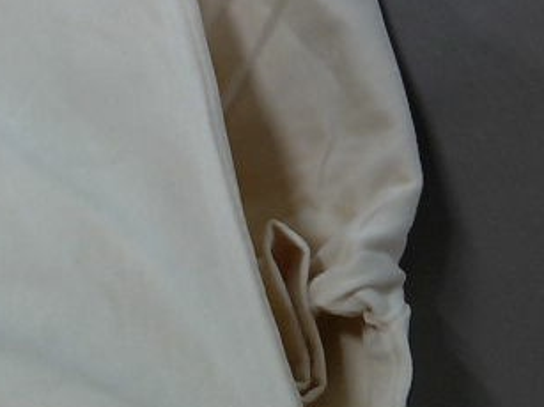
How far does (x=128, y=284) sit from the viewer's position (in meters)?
0.269

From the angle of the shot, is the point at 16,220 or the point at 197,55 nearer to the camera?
the point at 197,55

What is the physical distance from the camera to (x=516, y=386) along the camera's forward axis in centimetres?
24.6

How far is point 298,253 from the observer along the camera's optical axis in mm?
250

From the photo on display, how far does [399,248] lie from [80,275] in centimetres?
10.8

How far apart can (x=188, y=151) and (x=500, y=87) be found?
98mm

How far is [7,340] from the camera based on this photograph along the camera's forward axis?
11.42 inches

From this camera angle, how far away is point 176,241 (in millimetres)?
260

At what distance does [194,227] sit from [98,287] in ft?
0.139

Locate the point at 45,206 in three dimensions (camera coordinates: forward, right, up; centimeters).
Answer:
(28.3, -7.8, -0.1)

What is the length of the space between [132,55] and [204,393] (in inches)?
4.39

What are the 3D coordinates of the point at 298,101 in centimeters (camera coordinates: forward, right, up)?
(25.6, 0.8, 3.2)

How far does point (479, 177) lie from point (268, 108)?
2.71 inches

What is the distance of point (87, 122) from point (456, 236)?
4.98 inches

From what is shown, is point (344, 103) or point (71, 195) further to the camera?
point (71, 195)

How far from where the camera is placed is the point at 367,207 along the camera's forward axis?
0.246m

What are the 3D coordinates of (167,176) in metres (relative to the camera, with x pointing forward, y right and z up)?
(0.262, -0.033, 0.009)

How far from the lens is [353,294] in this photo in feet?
0.782

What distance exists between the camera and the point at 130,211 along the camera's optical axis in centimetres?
26.8

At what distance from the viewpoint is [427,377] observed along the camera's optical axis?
0.836 ft

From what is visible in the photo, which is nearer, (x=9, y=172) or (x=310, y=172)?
(x=310, y=172)
